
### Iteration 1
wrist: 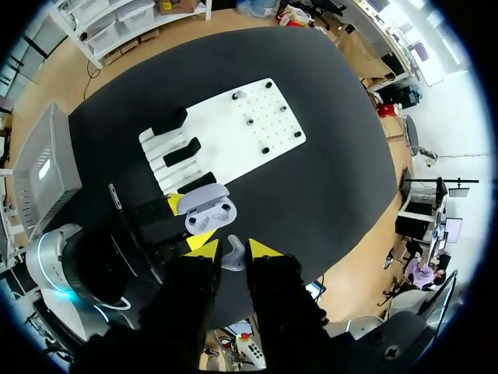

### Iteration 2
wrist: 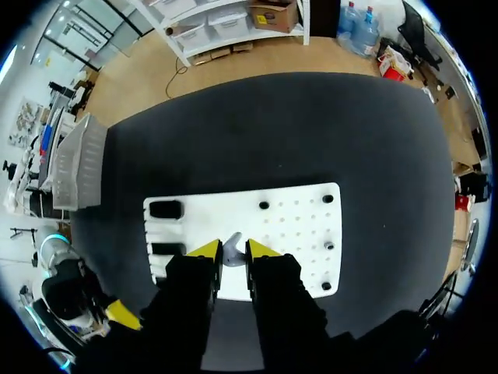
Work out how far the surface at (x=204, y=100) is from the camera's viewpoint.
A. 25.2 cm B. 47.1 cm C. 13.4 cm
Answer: A. 25.2 cm
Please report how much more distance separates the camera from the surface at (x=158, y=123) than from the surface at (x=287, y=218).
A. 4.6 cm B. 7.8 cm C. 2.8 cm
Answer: B. 7.8 cm
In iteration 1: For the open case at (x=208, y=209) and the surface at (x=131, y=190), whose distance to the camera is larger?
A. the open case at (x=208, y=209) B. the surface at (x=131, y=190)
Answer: B. the surface at (x=131, y=190)
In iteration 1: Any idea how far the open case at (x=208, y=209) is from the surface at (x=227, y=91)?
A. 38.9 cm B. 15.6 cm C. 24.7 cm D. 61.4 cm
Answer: C. 24.7 cm
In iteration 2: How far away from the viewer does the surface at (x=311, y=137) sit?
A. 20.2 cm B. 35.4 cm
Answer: A. 20.2 cm
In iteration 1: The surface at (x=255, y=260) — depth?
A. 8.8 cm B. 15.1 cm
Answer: A. 8.8 cm
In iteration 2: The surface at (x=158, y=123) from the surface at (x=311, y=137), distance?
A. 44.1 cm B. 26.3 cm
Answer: B. 26.3 cm
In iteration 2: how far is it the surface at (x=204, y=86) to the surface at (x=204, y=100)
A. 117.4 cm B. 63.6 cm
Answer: A. 117.4 cm
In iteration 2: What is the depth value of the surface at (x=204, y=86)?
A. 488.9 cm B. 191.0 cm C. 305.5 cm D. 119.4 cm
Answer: D. 119.4 cm
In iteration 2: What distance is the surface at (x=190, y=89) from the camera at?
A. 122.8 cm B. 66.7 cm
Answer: A. 122.8 cm
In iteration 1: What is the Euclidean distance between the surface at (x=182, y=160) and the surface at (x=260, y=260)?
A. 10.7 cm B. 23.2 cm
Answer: B. 23.2 cm
